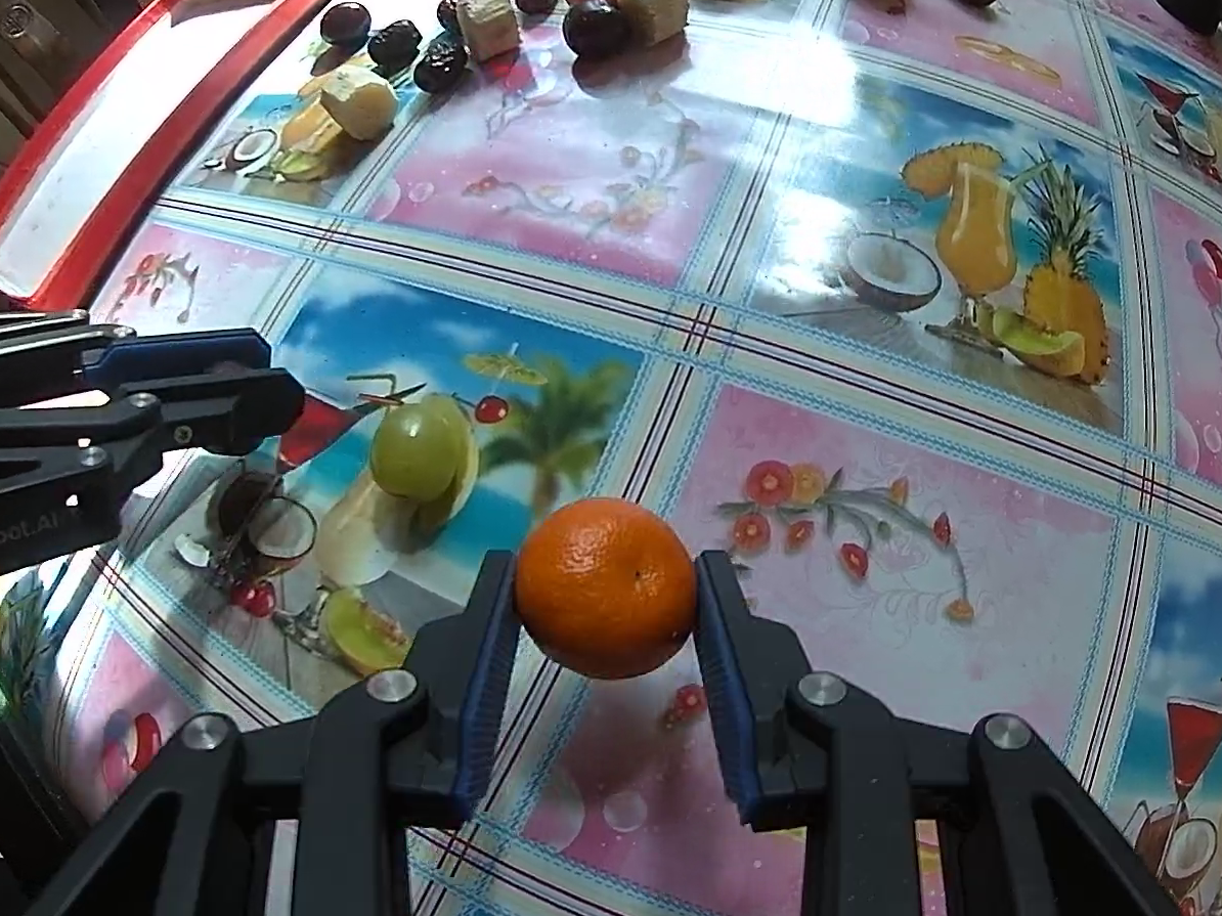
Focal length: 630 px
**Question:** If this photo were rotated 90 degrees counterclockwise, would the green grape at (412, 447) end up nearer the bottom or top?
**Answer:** bottom

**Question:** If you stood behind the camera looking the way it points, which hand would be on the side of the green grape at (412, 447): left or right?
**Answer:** left

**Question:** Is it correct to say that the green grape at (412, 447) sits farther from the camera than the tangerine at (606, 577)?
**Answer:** yes

